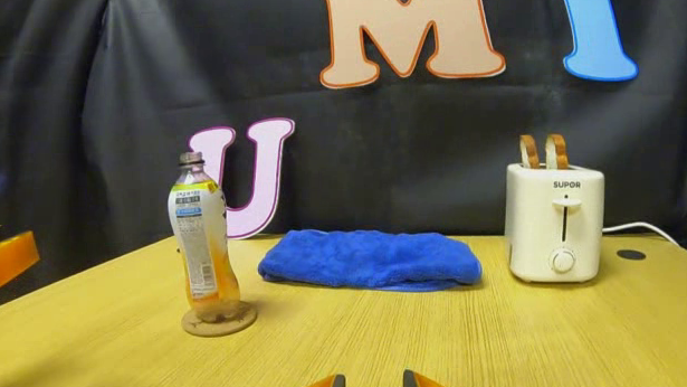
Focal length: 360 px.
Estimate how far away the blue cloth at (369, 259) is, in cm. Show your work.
Real size ~ 32.6 cm
Edge pixels: (265, 256), (480, 264)
Size in the image = sqrt((480 - 265)**2 + (264 - 256)**2) = 215 px
Distance from the camera = focal length * real size / size in the image = 360 * 32.6 / 215 = 54.6 cm
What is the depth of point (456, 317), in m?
0.397
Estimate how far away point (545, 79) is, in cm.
60.5
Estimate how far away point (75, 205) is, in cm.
73.6
